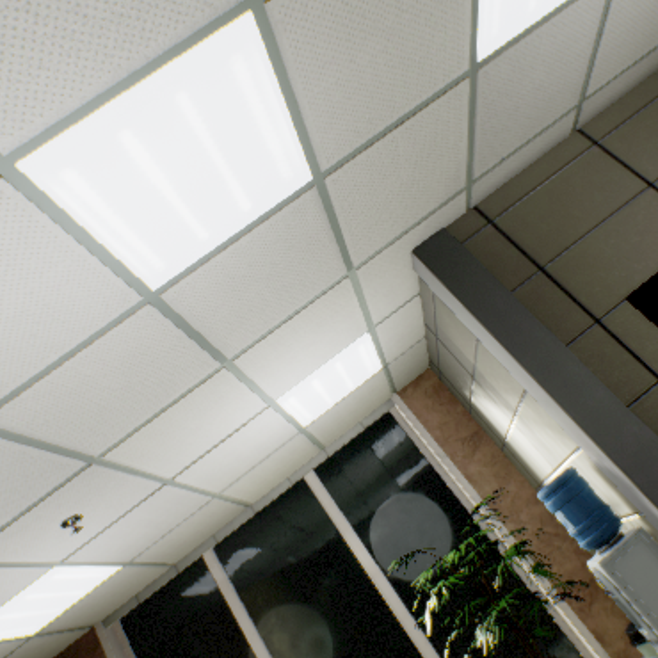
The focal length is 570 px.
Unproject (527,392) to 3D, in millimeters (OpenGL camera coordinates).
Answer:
(1373, -430, -3891)

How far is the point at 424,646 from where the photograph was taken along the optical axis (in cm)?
559

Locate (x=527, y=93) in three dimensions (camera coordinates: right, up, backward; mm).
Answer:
(1207, 1431, -3368)

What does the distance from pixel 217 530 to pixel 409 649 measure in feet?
7.57

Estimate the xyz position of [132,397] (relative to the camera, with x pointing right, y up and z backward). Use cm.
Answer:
(-112, -39, -333)

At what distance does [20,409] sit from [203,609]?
4.25 m

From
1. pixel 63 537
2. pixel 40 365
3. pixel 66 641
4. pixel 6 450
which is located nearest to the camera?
pixel 40 365

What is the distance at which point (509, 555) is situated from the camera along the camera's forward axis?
16.1ft

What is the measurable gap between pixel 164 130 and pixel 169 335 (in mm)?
1265

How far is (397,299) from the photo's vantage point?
4514 mm

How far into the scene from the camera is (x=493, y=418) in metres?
5.33

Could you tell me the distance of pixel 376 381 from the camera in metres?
5.71

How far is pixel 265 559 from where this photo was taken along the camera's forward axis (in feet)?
20.5

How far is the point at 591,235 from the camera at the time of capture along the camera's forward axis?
12.5 feet

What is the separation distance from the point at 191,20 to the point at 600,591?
19.0 ft

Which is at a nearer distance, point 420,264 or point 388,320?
point 420,264

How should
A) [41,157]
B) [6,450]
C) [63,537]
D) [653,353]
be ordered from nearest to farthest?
1. [41,157]
2. [6,450]
3. [653,353]
4. [63,537]

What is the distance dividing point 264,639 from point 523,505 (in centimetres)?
299

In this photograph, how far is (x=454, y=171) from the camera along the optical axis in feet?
11.7

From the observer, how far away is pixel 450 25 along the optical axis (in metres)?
2.56

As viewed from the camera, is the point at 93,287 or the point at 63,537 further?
the point at 63,537

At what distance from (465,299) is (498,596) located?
315 cm

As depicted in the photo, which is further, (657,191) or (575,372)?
(657,191)
